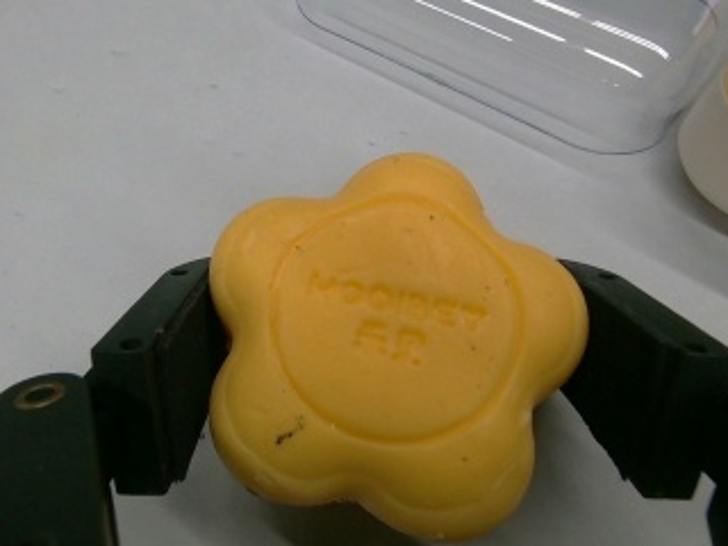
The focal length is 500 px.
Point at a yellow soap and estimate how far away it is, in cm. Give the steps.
Position in the image: (406, 321)
Edges: (213, 294), (562, 380)
Span in pixels = √((562 - 213)² + (380 - 294)²) = 359 px
Actual span ≈ 5.2 cm
Distance from the camera = focal length · actual span / span in pixels = 500 · 5.2 / 359 = 7.2 cm
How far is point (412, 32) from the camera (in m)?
0.164
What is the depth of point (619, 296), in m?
0.078
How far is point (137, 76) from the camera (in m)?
0.154
